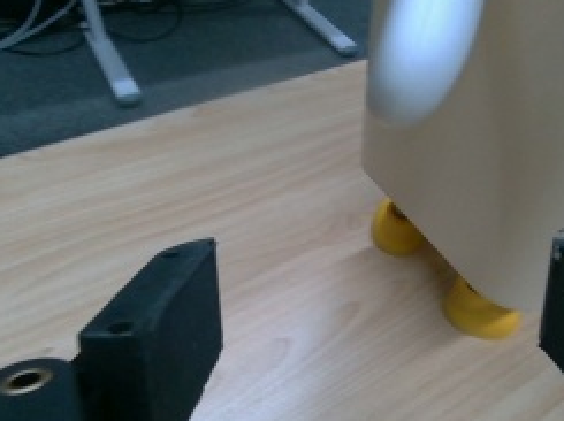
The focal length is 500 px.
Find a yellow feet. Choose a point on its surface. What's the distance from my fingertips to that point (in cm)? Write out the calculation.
Where the fingertips would meet: pixel (375, 278), depth ≈ 11.4 cm
Yellow feet: pixel (479, 318), depth ≈ 29.5 cm
Ahead = object depth - fingertip depth = 29.5 - 11.4 = 18.1 cm
Right of the fingertips ≈ 7.7 cm
Down from the fingertips ≈ 3.6 cm
Total distance = sqrt(ahead^2 + right^2 + down^2) = sqrt(18.1^2 + 7.7^2 + 3.6^2) = 20.0 cm
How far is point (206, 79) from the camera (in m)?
1.566
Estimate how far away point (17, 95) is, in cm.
143.2
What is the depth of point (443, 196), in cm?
22.7
